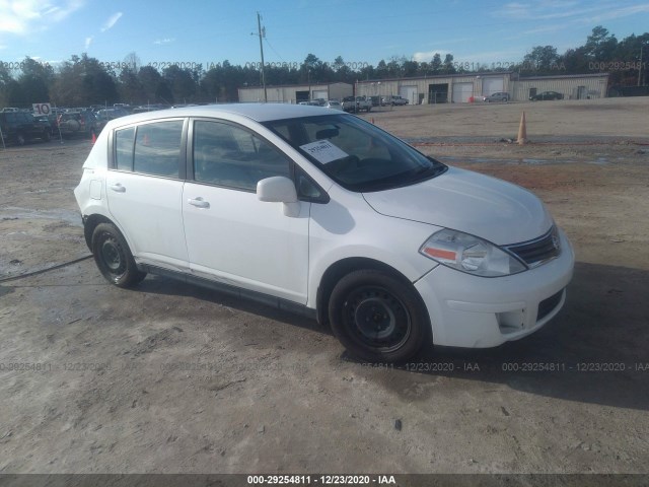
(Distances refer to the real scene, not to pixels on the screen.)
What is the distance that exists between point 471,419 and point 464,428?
96 millimetres

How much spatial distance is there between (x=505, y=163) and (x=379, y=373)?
962cm

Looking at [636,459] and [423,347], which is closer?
[636,459]

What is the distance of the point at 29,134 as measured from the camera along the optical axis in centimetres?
2628

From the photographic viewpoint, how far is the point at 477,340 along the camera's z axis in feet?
10.2

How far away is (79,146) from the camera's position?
24141 millimetres

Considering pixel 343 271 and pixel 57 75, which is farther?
pixel 57 75

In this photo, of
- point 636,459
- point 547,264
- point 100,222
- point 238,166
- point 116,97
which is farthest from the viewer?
point 116,97

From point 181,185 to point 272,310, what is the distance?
1.39 m

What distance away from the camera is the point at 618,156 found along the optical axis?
474 inches

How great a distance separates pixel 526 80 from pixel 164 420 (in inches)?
3404

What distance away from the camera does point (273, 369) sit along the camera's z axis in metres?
3.59

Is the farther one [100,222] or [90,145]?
[90,145]

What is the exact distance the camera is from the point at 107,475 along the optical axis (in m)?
2.66

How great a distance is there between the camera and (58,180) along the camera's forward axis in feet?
43.7

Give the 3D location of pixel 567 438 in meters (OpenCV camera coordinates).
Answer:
(1.34, 1.08, 2.71)

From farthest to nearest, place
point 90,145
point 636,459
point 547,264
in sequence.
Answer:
point 90,145
point 547,264
point 636,459

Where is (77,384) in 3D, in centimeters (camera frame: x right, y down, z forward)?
(-178, 102, 355)

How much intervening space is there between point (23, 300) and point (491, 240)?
15.5ft

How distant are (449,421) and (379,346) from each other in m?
0.74

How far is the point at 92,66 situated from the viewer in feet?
221

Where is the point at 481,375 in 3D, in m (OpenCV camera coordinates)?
(1.07, 0.90, 3.35)

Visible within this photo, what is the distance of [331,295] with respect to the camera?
353cm
